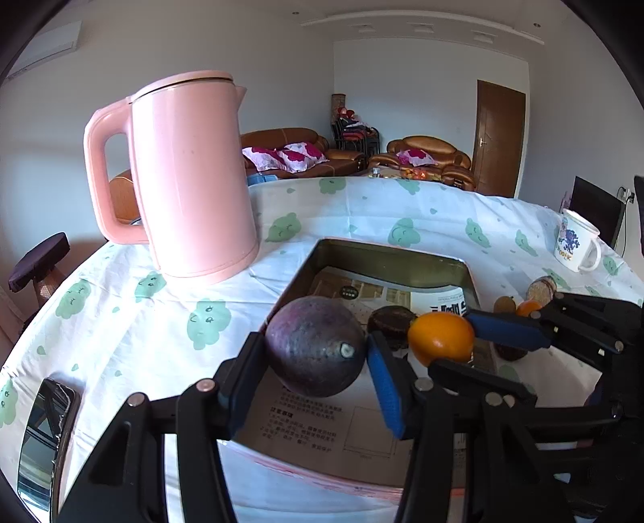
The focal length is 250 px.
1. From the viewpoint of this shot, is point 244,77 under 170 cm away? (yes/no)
No.
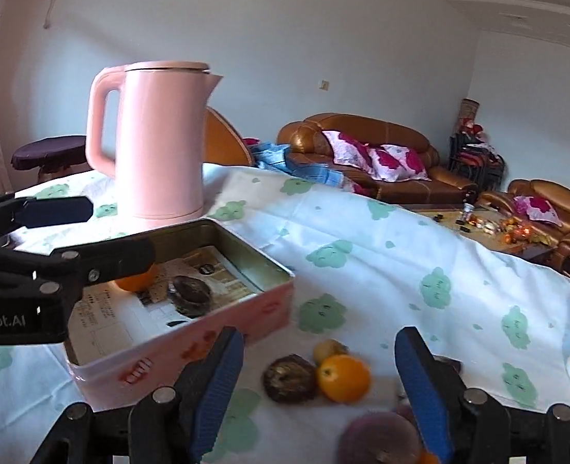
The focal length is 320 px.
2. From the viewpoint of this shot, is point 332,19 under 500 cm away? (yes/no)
Yes.
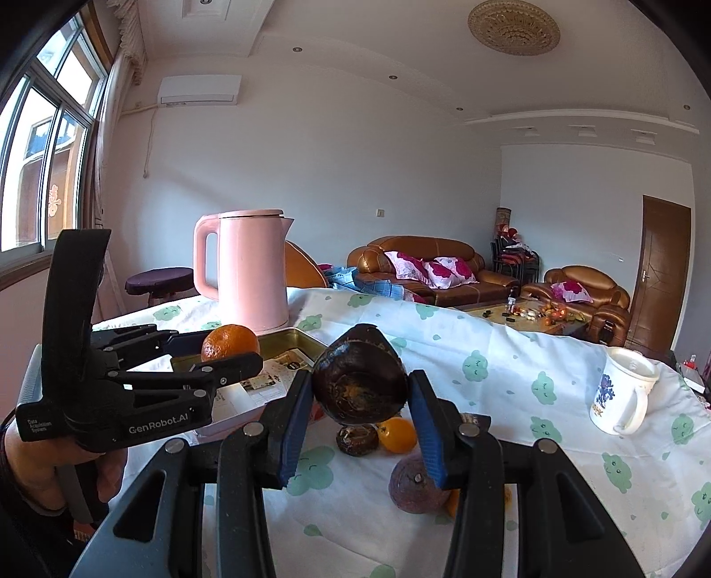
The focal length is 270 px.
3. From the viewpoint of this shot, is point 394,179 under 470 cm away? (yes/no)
Yes.
